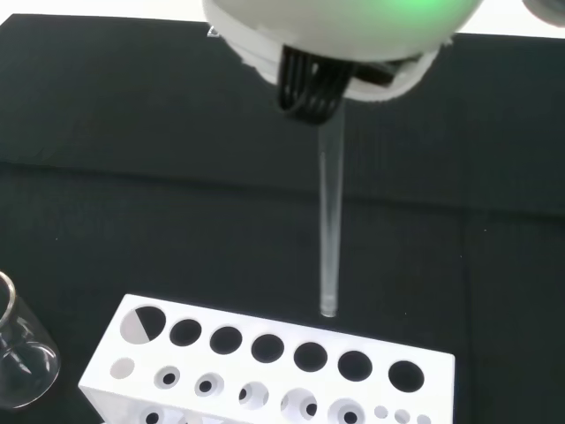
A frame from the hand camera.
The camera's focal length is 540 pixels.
<question>Which lies at the greater depth: the point at (29, 150) or the point at (206, 286)?</question>
<answer>point at (29, 150)</answer>
<question>Is the point at (540, 176) more remote from the camera than the point at (500, 21)? Reply YES or NO.</question>
<answer>NO</answer>
<question>Which of these is closer to the viewer: the point at (219, 192) or the point at (500, 267)?</question>
<answer>point at (500, 267)</answer>
<question>Determine whether the point at (218, 217) is positioned at a distance of less than 350 mm from the camera. Reply YES or NO.</question>
<answer>NO</answer>
<question>How far is the point at (500, 267) away from the point at (540, 176) (millimeters)? Leave out the unit.</question>
<answer>137</answer>
<question>How far would I have to move to get from the point at (219, 192) to the point at (218, 217) in a straight line (millimeters)? Leave out the unit.</question>
<answer>37</answer>
